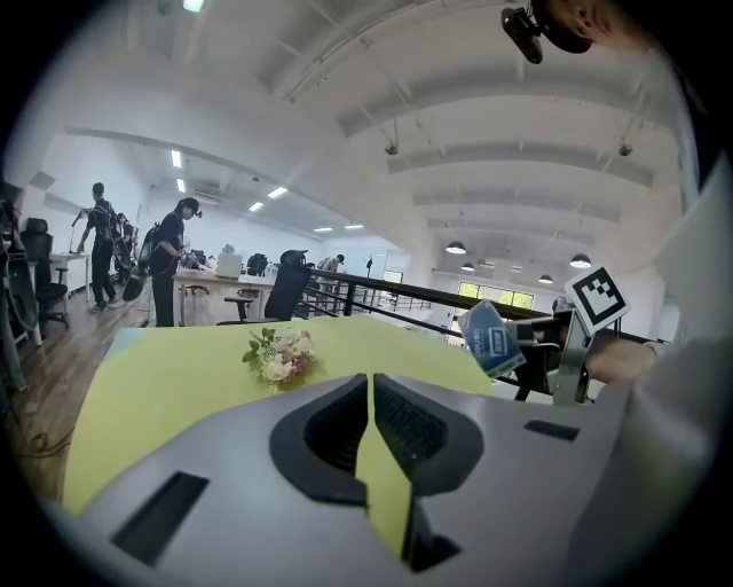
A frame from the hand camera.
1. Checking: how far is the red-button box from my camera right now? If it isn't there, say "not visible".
not visible
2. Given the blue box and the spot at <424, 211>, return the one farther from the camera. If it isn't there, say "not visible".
the spot at <424, 211>
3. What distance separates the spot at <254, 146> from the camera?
roughly 5.2 feet
